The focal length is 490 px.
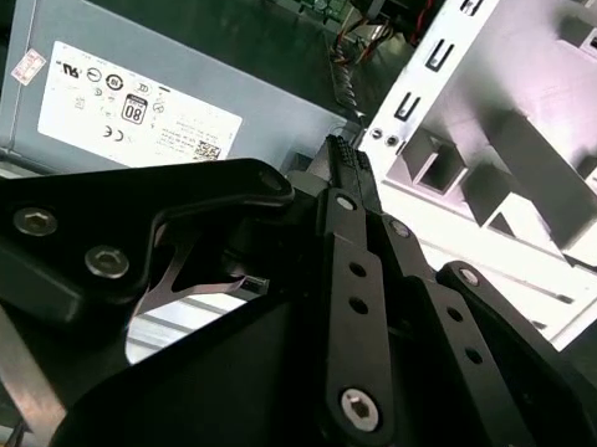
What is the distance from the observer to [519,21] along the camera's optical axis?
324mm

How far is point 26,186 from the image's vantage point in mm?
83

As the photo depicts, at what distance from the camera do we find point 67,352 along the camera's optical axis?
0.237 ft

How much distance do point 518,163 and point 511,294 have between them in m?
0.191

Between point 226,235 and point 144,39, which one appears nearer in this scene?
point 226,235

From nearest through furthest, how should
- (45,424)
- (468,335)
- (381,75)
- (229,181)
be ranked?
1. (45,424)
2. (468,335)
3. (229,181)
4. (381,75)

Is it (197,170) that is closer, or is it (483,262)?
(197,170)

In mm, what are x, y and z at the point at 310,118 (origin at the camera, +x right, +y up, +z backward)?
(5, 44, -203)

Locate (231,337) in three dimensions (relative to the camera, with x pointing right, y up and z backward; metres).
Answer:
(-0.010, -0.018, -0.077)

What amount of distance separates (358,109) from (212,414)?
6.92 inches

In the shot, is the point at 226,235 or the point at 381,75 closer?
the point at 226,235

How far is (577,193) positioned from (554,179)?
25 mm

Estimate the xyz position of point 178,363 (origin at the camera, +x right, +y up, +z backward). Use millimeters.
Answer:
(-17, -19, -69)

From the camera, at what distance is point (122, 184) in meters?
0.094

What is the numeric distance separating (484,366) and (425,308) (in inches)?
0.64

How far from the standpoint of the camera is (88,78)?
0.635ft

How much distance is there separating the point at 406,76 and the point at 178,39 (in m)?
0.088

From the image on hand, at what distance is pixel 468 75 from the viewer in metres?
0.347

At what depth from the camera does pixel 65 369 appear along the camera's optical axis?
70 millimetres

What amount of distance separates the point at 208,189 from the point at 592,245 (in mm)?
232

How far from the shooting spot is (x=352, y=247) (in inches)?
4.02

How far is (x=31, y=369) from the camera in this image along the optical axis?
0.070 m

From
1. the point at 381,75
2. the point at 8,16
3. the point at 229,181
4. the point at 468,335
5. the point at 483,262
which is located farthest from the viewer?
the point at 483,262
